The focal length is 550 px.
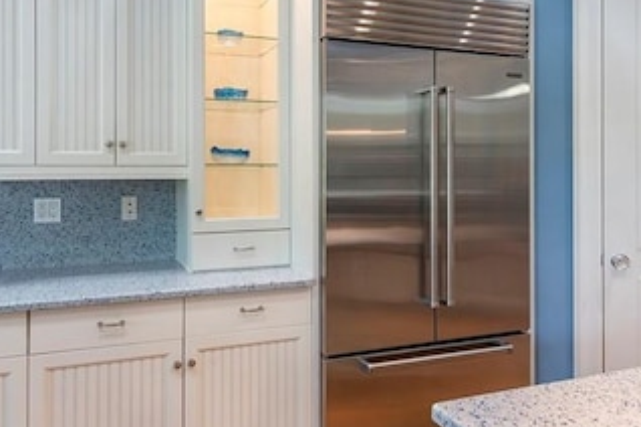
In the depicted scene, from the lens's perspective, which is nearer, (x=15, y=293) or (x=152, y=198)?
(x=15, y=293)

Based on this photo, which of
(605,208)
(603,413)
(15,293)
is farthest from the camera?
(605,208)

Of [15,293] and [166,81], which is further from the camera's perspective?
[166,81]

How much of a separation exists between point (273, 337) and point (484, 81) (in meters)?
1.44

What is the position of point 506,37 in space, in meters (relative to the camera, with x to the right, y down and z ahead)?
(0.83, -0.81, 2.54)

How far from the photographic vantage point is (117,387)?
6.31 ft

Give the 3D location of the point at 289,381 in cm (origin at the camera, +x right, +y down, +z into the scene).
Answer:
(-14, 65, 224)

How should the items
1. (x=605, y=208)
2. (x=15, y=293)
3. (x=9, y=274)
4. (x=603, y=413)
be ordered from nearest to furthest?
(x=603, y=413), (x=15, y=293), (x=9, y=274), (x=605, y=208)

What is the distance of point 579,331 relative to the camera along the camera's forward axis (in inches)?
105

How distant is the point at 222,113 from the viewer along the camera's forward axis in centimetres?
235

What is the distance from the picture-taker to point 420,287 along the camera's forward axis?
96.4 inches

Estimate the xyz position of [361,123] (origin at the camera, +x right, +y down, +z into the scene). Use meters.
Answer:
(0.16, -0.38, 2.27)

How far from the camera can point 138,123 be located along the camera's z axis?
2162 mm

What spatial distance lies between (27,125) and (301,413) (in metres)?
1.56

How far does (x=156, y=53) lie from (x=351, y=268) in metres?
1.20

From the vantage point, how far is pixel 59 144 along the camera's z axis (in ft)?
6.68

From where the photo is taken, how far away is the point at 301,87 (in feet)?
7.46

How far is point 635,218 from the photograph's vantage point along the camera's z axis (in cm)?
251

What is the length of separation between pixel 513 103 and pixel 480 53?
0.92 ft

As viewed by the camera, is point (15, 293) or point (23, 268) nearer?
point (15, 293)

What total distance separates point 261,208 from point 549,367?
155cm

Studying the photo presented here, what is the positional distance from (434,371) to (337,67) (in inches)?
53.7

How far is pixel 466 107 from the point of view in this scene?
2.47 meters
